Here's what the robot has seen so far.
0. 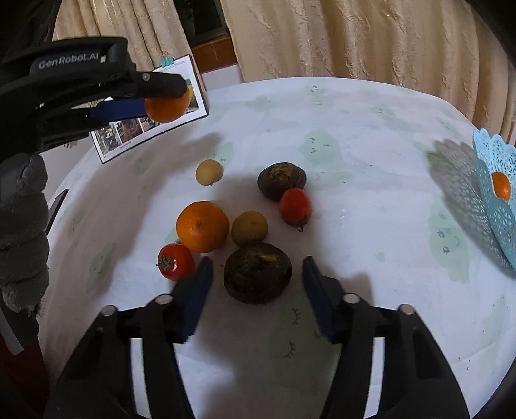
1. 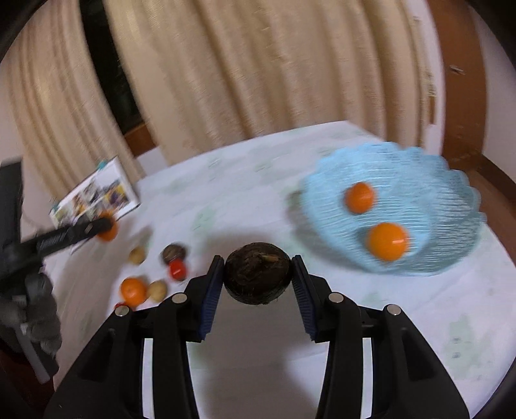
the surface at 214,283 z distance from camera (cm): 9.3
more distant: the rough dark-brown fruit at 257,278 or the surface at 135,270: surface at 135,270
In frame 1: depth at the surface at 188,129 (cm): 68.2
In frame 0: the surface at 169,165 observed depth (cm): 25.8
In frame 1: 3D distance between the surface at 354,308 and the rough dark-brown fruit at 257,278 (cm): 5.5
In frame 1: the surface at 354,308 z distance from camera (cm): 6.5
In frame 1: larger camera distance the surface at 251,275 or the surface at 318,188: surface at 318,188
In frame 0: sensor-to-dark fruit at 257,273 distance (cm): 10.9
